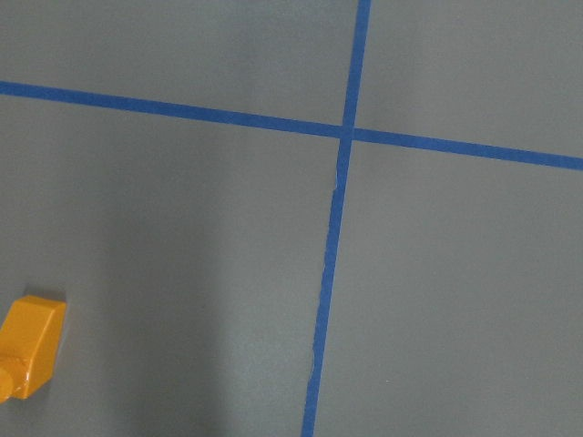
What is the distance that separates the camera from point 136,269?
337 mm

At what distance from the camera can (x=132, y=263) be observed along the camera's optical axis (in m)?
0.336

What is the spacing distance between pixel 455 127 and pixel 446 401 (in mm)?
233

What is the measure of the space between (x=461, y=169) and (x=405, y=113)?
66 millimetres

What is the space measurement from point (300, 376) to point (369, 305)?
82 millimetres

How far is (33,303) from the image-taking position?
1.042ft

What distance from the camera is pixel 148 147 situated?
1.089ft

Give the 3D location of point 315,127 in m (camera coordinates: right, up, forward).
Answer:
(0.018, 0.073, 0.338)

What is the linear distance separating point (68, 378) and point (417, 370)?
286 millimetres

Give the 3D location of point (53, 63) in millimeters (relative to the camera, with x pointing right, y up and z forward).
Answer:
(-185, 119, 324)

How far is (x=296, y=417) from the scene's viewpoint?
352mm

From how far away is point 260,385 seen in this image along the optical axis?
348 mm

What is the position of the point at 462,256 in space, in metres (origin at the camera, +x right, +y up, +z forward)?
(0.142, -0.033, 0.353)

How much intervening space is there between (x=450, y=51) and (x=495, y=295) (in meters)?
0.206

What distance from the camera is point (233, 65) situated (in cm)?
33.3

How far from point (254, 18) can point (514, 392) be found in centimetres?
38.1

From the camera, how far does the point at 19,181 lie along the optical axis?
32.7 centimetres

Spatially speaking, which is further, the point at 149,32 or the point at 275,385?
the point at 275,385

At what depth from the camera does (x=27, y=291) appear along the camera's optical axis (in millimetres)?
332
